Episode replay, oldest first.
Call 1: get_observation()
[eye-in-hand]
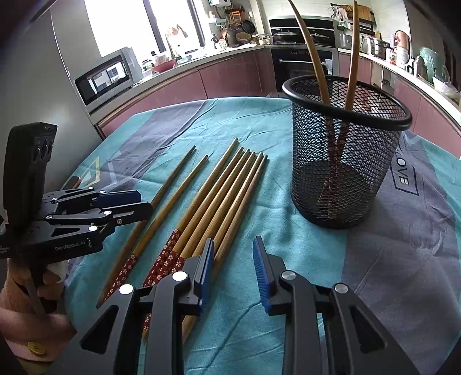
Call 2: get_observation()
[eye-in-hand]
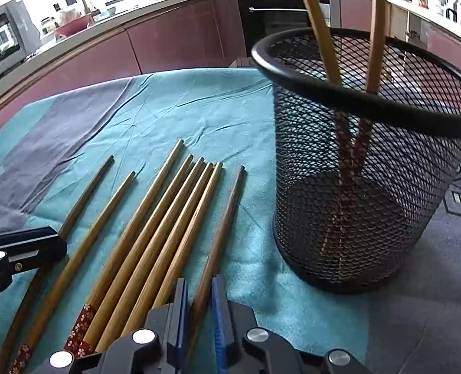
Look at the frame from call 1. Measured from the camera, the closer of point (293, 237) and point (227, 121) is point (293, 237).
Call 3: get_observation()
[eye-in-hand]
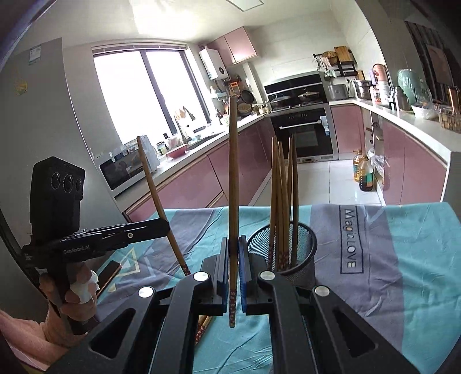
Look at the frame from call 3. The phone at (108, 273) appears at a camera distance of 15.3 inches.
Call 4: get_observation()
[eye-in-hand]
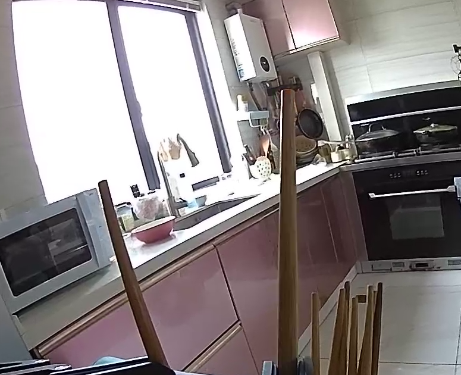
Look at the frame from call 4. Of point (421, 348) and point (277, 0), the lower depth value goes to point (421, 348).
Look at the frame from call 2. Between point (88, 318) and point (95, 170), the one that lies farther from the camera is point (95, 170).
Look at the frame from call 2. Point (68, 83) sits 26.9 inches from the camera.
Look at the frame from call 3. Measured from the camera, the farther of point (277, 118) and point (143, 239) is point (277, 118).
